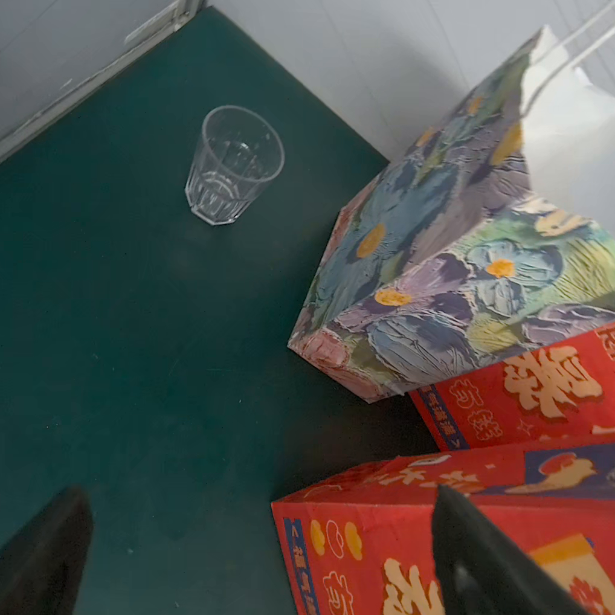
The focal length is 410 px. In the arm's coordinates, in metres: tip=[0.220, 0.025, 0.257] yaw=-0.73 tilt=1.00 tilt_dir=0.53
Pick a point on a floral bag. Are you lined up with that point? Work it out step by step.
Floral bag: pixel (437, 283)
Where the gripper would land if lowered straight down: (109, 503)
Gap right in the picture ≈ 0.172 m
Gap up in the picture ≈ 0.126 m
Picture right, in the arm's axes = (cos(yaw), sin(yaw)) = (cos(-0.73), sin(-0.73)) = (0.745, -0.667)
Picture up, in the arm's axes = (-sin(yaw), cos(yaw)) = (0.667, 0.745)
Move = gap right · picture right + gap up · picture up = 0.172 · (0.745, -0.667) + 0.126 · (0.667, 0.745) = (0.212, -0.021) m
New position = tip + move = (0.220, 0.025) + (0.212, -0.021) = (0.432, 0.004) m
Distance to move = √(0.212² + (-0.021)²) = 0.213 m
Lined up (within 0.02 m)? 0.213 ≥ 0.02, so no
